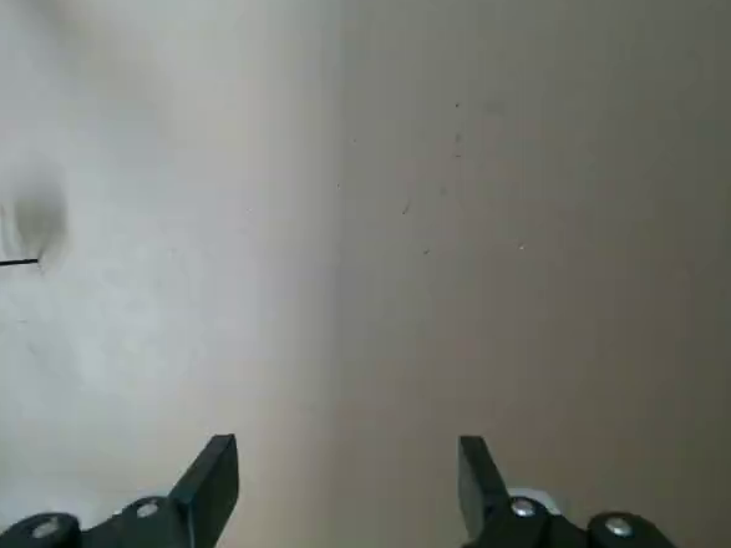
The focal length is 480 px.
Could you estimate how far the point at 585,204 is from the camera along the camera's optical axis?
54.9cm

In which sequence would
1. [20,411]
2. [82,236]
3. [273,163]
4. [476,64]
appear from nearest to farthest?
[476,64] → [273,163] → [82,236] → [20,411]

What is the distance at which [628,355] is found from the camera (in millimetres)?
573

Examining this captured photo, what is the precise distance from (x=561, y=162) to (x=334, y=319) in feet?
1.068

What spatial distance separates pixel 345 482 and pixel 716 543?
19.12 inches

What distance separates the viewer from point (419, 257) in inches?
22.84

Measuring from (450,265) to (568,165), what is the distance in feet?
0.578

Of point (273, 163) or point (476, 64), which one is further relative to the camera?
point (273, 163)

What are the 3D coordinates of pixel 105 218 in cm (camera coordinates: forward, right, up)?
(61.3, -32.7, 7.0)

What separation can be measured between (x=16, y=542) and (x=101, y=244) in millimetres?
599

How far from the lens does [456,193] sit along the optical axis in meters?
0.563

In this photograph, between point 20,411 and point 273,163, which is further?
point 20,411

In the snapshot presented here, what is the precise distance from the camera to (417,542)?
64.6cm

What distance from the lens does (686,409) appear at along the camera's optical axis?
1.890 ft

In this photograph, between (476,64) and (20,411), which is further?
(20,411)

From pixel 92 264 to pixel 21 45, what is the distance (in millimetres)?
270

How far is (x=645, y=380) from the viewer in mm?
576

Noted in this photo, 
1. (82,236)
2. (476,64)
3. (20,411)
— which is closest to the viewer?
(476,64)

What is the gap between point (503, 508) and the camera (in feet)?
0.329

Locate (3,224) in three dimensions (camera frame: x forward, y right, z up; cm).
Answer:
(62.9, -46.6, 6.3)

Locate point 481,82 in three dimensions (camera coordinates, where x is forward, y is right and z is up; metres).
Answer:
(0.539, 0.130, 0.214)

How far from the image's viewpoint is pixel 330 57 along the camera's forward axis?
55.2cm

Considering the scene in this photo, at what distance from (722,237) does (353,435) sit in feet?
1.653
